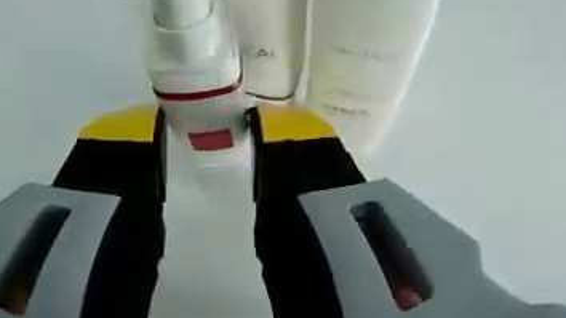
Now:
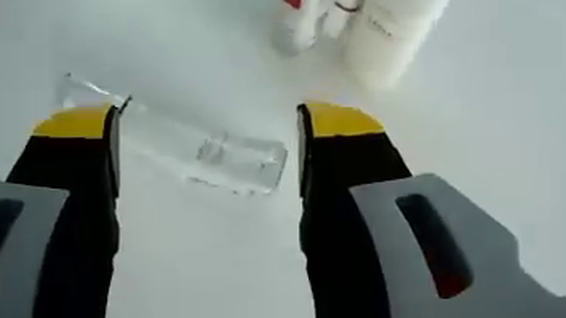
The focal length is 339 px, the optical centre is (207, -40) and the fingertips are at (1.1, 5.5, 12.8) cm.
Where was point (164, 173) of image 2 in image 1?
out of view
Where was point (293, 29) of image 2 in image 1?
[214, 166]
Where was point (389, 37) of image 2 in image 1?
[363, 113]
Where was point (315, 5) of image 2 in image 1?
[235, 141]
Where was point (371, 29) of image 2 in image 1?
[334, 120]
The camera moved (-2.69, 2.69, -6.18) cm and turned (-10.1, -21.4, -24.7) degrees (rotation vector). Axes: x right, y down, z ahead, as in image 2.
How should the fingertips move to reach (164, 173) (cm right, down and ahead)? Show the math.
In image 1: out of view, so can't triangulate
Depth by eye ≈ 15.3 cm
Right of the camera ≈ -2.3 cm
Down from the camera ≈ 11.3 cm
From the fingertips = (right, down, depth) - fingertips = (-2.3, 11.3, 15.3) - (1.1, 5.5, 12.8) = (-3.4, 5.8, 2.5) cm
Between the fingers? no
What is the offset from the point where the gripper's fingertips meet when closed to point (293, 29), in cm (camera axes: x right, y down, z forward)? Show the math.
In image 1: (214, 166)
Lens distortion: too large to triangulate
Depth by eye ≈ 19.0 cm
Right of the camera ≈ 5.0 cm
Down from the camera ≈ 4.0 cm
From the fingertips = (right, down, depth) - fingertips = (5.0, 4.0, 19.0) - (1.1, 5.5, 12.8) = (3.9, -1.5, 6.2) cm
Between the fingers? no
